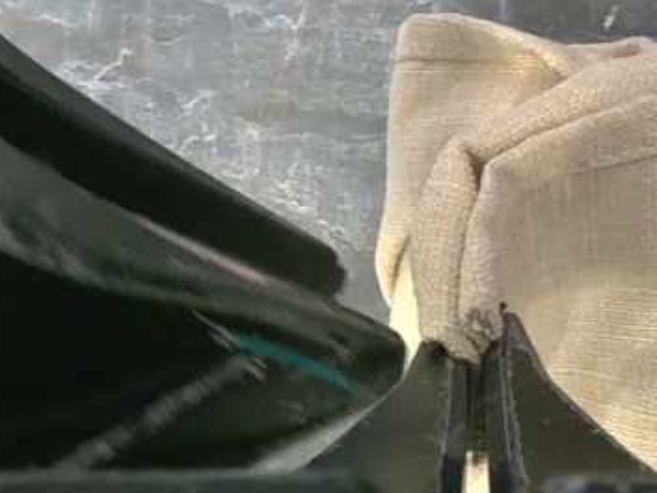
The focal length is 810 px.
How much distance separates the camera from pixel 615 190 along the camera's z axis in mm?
144

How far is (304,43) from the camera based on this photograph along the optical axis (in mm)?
239

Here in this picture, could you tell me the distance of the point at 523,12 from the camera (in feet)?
0.613

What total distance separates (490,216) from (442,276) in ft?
0.044

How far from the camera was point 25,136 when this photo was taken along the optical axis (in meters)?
0.123

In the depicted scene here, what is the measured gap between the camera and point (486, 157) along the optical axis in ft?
0.456

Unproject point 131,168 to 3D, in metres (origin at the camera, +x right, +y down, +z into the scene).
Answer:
(-0.029, -0.012, 0.132)

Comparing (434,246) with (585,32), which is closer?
(434,246)

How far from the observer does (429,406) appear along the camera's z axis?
0.320 ft

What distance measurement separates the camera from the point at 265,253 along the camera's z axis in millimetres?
151

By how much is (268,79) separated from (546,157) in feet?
0.424

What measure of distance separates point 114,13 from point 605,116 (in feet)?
0.709

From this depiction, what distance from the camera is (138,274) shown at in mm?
99

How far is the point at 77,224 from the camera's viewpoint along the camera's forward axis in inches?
3.73

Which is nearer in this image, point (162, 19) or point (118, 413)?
point (118, 413)

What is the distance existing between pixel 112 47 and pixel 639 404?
22.9 cm

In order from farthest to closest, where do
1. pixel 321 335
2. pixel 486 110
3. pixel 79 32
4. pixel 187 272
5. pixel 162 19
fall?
pixel 79 32, pixel 162 19, pixel 486 110, pixel 321 335, pixel 187 272

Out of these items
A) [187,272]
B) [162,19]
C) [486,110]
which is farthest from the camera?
[162,19]

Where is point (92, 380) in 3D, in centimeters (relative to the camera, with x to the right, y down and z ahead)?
(-2.9, 1.7, 11.1)

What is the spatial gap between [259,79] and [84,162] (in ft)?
0.431

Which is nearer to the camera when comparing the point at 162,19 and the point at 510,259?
the point at 510,259

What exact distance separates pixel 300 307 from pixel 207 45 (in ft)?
0.547

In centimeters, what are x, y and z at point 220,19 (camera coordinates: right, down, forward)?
(-3.2, -7.2, 26.4)
